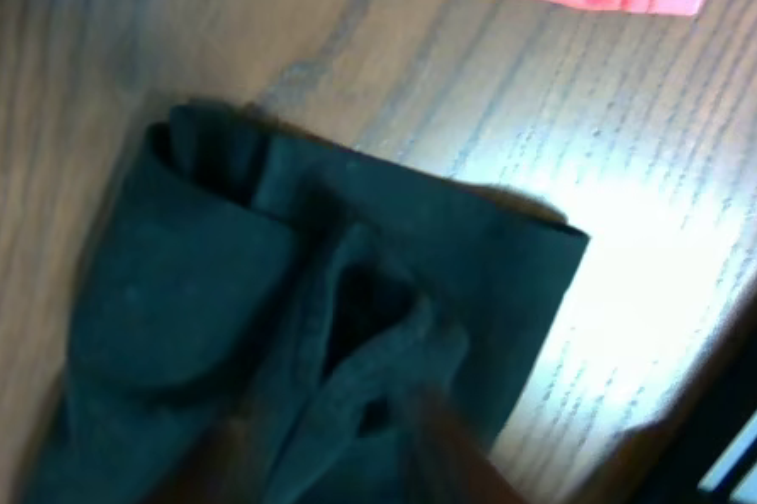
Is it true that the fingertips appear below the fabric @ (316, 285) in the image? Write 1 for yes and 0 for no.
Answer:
1
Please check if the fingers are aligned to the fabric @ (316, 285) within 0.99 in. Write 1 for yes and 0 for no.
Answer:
1
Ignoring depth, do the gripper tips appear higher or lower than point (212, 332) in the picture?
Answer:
lower
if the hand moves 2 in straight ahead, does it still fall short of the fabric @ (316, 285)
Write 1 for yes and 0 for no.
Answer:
1
